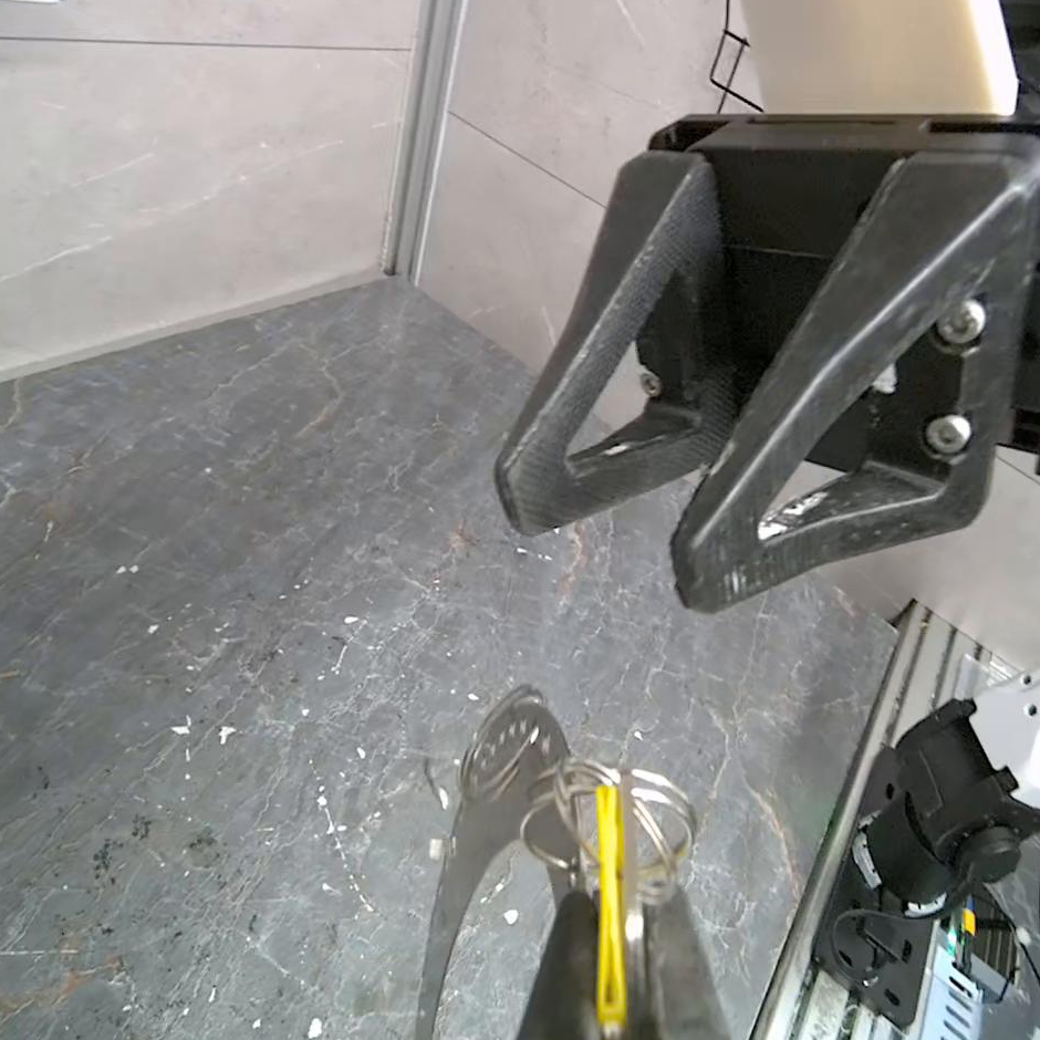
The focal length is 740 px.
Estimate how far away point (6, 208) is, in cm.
55.5
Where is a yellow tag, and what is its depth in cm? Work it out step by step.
Location: (615, 922)
Edges: (609, 786), (611, 1027)
Size in pixels = sqrt((611 - 609)**2 + (1027 - 786)**2) = 241 px
True size ~ 2.7 cm
Distance from the camera = focal length * true size / size in pixels = 740 * 2.7 / 241 = 8.3 cm
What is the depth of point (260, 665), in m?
0.49
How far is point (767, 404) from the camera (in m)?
0.11
